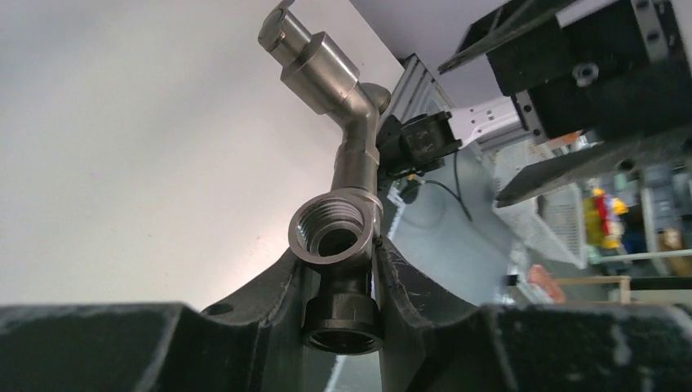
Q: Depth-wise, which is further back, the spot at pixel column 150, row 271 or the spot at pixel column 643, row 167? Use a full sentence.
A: Given the spot at pixel column 150, row 271 and the spot at pixel column 643, row 167, the farther one from the lens is the spot at pixel column 150, row 271.
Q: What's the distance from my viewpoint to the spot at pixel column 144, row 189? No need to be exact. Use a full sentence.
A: The camera's distance to the spot at pixel column 144, row 189 comes out to 392 mm.
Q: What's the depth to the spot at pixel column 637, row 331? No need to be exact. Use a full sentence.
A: The z-distance from the camera to the spot at pixel column 637, row 331 is 32 mm.
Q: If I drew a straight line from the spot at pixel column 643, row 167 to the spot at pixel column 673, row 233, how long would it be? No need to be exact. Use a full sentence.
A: distance from the spot at pixel column 643, row 167 to the spot at pixel column 673, row 233 is roughly 4561 mm
